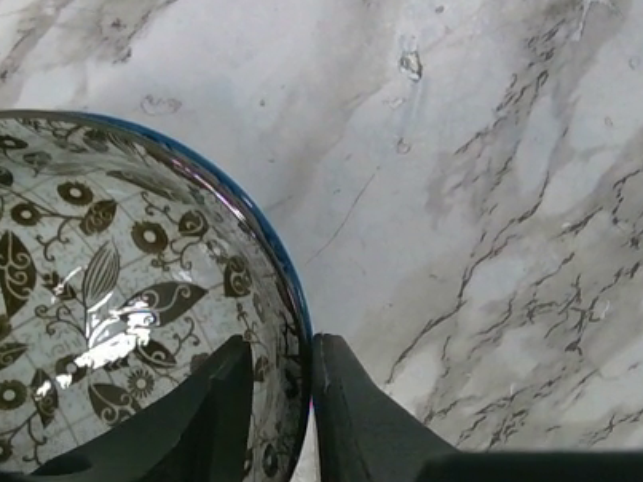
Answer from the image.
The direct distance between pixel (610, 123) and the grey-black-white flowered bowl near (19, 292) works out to 18.5cm.
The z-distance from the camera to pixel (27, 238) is 17.4cm.
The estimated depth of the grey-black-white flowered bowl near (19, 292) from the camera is 17.8cm.
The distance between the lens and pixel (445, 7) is 19.3cm.
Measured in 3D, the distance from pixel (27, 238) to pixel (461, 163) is 13.1cm.
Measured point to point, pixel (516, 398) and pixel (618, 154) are 8.6cm apart.
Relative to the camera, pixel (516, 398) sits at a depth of 21.0cm.
